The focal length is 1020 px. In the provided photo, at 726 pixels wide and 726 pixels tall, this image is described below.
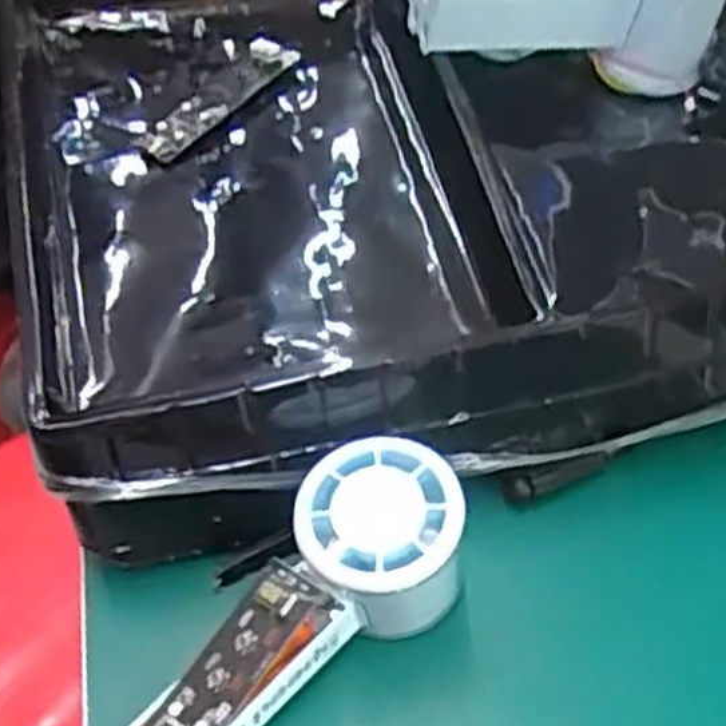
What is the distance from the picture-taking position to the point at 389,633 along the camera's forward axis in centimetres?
37.0

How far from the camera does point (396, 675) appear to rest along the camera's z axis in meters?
0.365

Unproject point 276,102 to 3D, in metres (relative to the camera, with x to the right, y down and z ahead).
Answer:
(-0.040, -0.119, 0.502)

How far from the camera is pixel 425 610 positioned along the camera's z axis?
37.5 cm

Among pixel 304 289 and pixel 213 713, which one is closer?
pixel 213 713

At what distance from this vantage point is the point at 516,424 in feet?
1.252

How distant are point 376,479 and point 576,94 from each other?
25.5 cm

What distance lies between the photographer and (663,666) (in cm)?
38.9

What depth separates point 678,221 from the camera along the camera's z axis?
0.446 metres

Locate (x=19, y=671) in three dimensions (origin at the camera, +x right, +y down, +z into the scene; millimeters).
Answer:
(-238, 214, 690)

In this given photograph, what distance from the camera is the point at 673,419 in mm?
411

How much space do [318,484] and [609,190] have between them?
0.199 metres

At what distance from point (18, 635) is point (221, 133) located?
0.417m

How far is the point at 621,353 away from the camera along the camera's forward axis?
37.3 cm

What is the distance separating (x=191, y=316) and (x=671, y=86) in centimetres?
26.4

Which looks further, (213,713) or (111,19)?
(111,19)

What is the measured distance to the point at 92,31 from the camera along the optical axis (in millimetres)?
531

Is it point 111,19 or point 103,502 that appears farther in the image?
point 111,19

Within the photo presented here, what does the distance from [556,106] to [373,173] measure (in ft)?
0.365

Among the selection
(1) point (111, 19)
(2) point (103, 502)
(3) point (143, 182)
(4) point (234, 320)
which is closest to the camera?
(2) point (103, 502)

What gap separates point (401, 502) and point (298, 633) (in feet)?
0.184

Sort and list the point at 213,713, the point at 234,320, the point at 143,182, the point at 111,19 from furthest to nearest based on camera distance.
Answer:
the point at 111,19 > the point at 143,182 > the point at 234,320 > the point at 213,713

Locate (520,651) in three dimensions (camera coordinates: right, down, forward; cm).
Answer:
(6.1, 11.1, 38.0)
